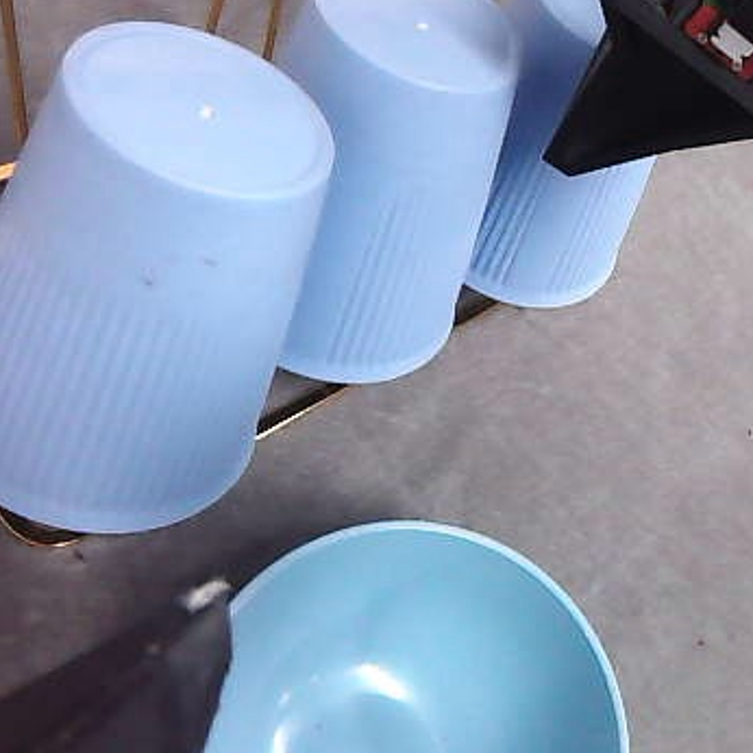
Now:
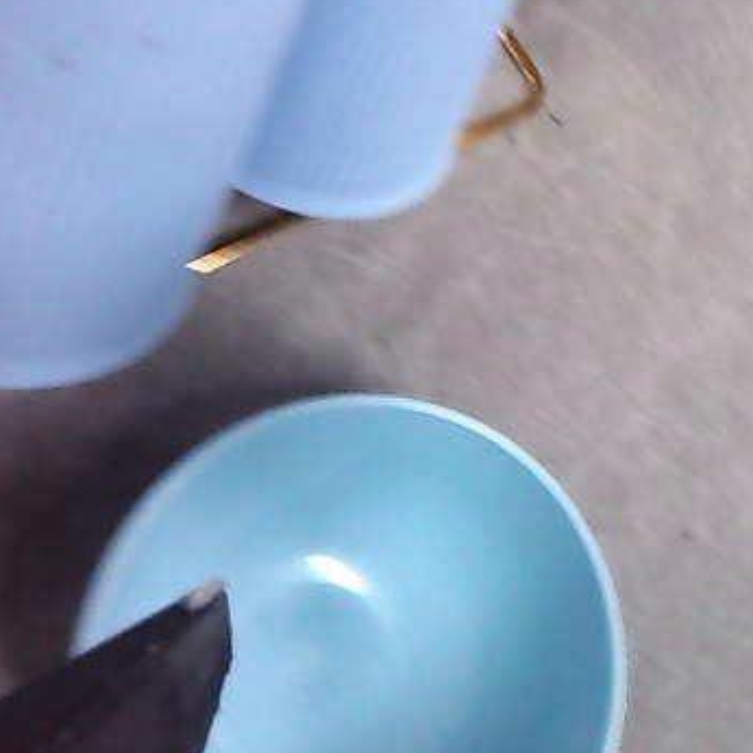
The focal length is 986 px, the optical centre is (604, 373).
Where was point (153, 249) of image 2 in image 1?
[219, 415]
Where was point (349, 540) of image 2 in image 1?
[392, 654]
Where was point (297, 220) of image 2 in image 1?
[337, 390]
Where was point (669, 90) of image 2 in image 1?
[658, 253]
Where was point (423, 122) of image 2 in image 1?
[431, 300]
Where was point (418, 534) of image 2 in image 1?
[448, 645]
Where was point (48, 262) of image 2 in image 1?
[140, 430]
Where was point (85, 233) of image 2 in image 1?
[168, 406]
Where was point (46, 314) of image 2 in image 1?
[138, 472]
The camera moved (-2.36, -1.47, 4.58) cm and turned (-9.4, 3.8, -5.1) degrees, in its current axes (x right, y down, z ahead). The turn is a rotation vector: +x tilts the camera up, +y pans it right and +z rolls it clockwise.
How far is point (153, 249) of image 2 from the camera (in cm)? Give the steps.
Same point in image 1: (219, 415)
Lens distortion: small
With the camera's turn undone = (219, 415) rotated by (9.4, -3.8, 5.1) degrees = (142, 213)
Shift in y = 213 − 249 = -36 px
Pixels from centre = 213 − 373 = -160 px
Depth = (focal length × move down − pixels from centre × move ahead) / shift = (986 × (-1.47) − (-160) × 4.58) / (-36) = (-1449.42 − (-732.8)) / (-36) = -716.62 / (-36) = 19.9 cm
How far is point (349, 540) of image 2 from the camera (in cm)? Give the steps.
Same point in image 1: (392, 654)
Lens distortion: small
With the camera's turn undone = (392, 654) rotated by (9.4, -3.8, 5.1) degrees = (313, 467)
Shift in y = 467 − 540 = -73 px
Pixels from centre = 467 − 373 = 94 px
Depth = (focal length × move down − pixels from centre × move ahead) / shift = (986 × (-1.47) − 94 × 4.58) / (-73) = (-1449.42 − 430.52) / (-73) = -1879.94 / (-73) = 25.8 cm
